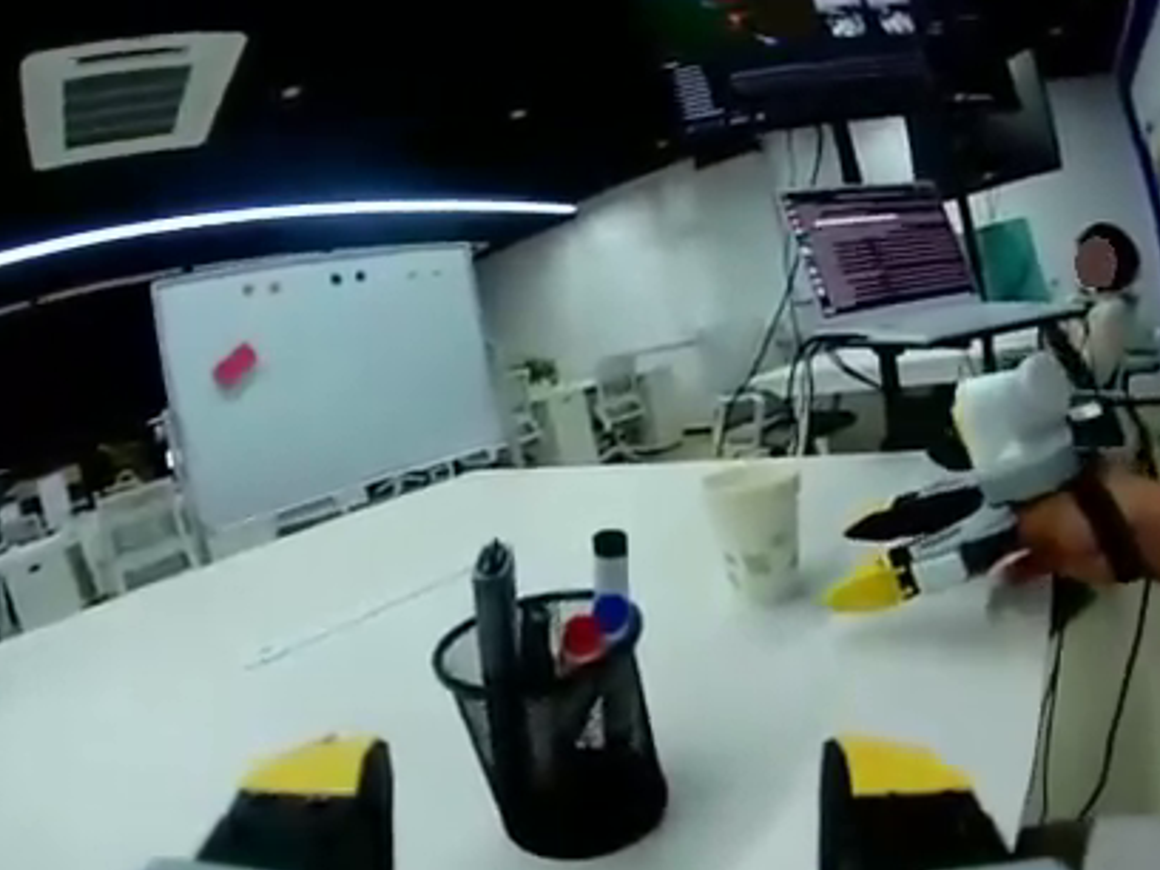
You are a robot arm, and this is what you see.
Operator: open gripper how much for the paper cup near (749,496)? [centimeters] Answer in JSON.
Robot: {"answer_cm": 6.0}
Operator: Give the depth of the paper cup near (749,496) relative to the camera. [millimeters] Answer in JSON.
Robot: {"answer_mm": 400}
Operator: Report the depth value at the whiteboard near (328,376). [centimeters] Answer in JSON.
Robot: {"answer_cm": 133.3}
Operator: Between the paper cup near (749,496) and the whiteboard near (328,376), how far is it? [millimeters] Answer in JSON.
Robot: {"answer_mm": 1229}
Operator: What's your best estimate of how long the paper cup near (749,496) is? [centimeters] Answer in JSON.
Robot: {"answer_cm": 10.6}
